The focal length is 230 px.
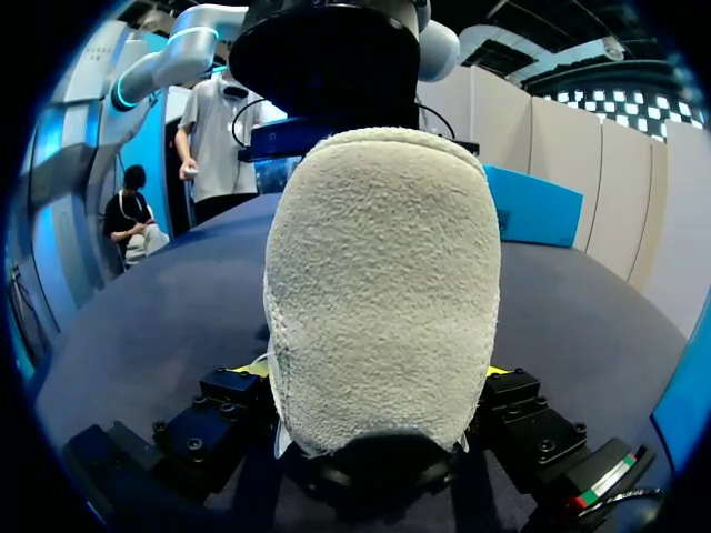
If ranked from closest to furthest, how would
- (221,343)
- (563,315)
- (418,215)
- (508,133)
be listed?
(418,215)
(221,343)
(563,315)
(508,133)

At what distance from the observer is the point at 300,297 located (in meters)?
0.056

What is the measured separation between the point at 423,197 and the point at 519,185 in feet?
1.427

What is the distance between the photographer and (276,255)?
0.059 m

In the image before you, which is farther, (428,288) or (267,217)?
(267,217)

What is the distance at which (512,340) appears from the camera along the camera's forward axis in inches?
6.43

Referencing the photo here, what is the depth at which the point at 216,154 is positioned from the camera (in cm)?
80.0

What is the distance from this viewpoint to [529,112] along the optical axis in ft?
4.764

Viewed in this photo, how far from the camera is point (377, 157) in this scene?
0.053m

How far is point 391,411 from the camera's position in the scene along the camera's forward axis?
0.168 feet

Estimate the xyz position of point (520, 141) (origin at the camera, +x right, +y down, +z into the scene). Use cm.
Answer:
(136.6, -120.6, 157.4)

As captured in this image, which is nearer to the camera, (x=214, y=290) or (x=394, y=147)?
(x=394, y=147)

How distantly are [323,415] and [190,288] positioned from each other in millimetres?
254

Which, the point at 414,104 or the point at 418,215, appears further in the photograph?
the point at 414,104

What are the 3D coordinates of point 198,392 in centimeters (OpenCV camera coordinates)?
(-11.0, 7.6, 10.4)

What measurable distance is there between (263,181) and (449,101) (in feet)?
5.884

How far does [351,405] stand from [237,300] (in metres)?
0.195

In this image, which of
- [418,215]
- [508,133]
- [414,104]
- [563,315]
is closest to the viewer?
[418,215]

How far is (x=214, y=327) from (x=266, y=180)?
2188 mm

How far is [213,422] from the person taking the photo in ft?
0.158

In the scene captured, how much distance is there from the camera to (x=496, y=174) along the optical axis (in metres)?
0.353

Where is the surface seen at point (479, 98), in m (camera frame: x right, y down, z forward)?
(0.868, -1.407, 1.343)

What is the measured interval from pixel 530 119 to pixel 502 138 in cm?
50.7
